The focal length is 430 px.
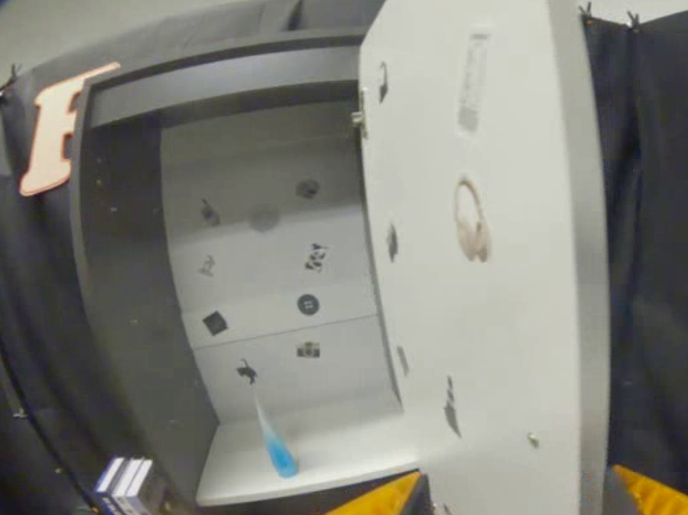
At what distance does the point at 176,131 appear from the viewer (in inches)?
29.71

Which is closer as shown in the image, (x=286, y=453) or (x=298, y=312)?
(x=286, y=453)

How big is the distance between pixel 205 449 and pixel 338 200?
0.54 m

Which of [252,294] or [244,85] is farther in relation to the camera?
[252,294]

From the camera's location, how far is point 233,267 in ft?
2.50

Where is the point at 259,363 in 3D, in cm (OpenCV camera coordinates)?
(-16.5, 20.8, 75.8)

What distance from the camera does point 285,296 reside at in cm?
76.7

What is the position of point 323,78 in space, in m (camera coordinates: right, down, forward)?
(-0.049, -0.266, 0.526)

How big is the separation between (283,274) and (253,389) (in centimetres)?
24.3

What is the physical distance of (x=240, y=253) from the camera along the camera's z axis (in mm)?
765

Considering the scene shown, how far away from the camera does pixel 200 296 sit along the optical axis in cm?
75.6

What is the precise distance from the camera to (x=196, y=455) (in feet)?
1.90

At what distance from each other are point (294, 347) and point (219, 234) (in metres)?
0.27

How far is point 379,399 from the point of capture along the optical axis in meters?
0.73

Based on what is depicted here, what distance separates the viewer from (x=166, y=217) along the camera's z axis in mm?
757

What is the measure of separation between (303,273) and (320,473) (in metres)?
0.39

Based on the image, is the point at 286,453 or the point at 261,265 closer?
the point at 286,453

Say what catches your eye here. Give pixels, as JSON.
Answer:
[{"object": "cabinet", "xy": [128, 254]}]
